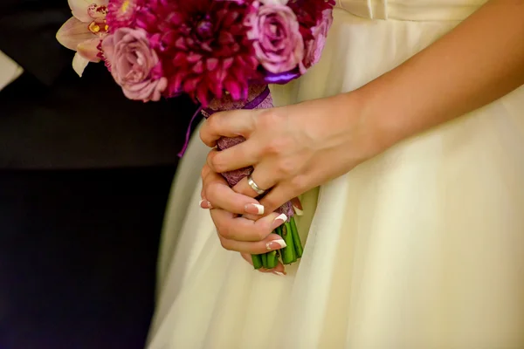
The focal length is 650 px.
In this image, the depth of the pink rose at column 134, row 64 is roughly 51 centimeters.
